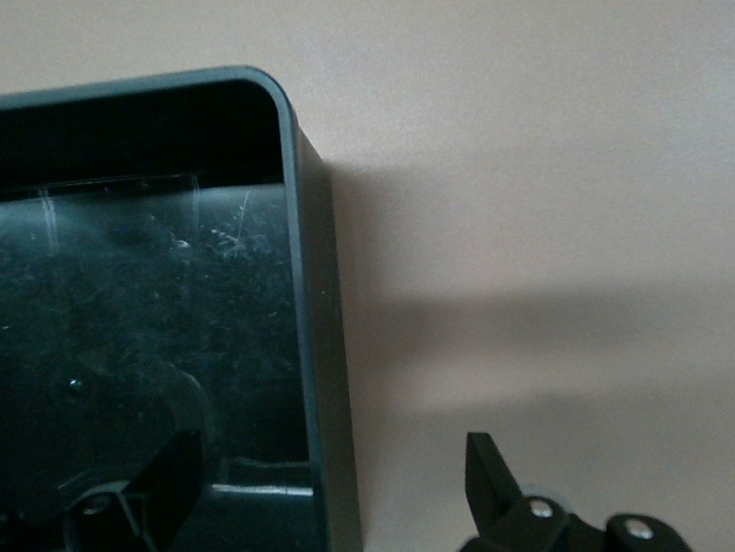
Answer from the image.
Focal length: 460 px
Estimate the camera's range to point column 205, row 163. 0.221 m
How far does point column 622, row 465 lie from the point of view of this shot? 0.224 m
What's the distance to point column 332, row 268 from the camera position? 0.204 m
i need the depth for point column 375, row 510 0.240 m
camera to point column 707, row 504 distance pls 0.221 m
